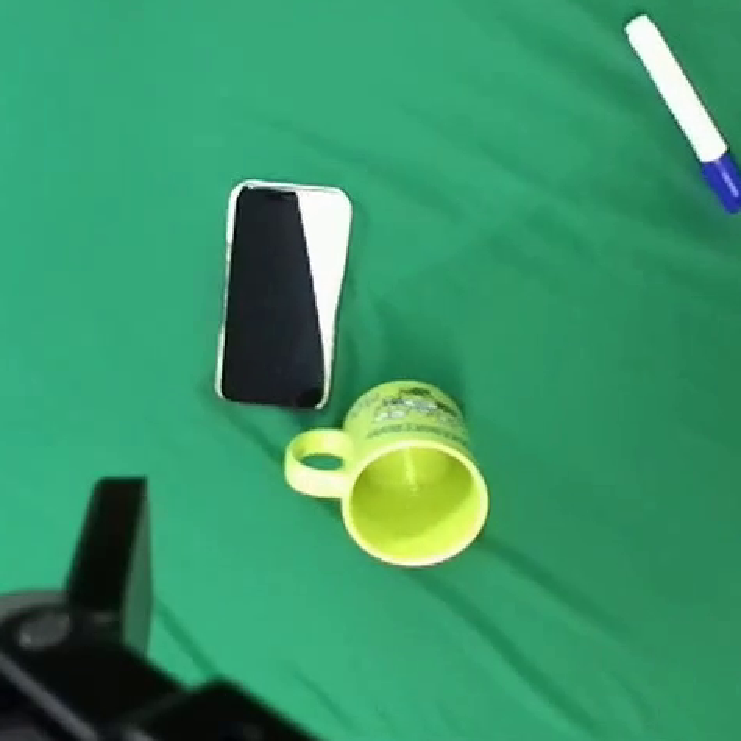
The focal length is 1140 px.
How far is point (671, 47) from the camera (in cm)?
66.6
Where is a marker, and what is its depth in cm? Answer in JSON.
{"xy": [718, 163], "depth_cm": 67.9}
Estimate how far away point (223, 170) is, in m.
0.707
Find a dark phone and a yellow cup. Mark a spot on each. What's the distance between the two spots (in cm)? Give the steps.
Dark phone: pixel (275, 339), depth: about 74.3 cm
Yellow cup: pixel (406, 482), depth: about 74.7 cm
Difference in the image plane: about 12.7 cm
Depth difference = 74.7 - 74.3 = 0.4 cm
Total distance = sqrt(difference in the image plane^2 + depth difference^2) = sqrt(12.7^2 + 0.4^2) = 12.7 cm
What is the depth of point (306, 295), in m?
0.730
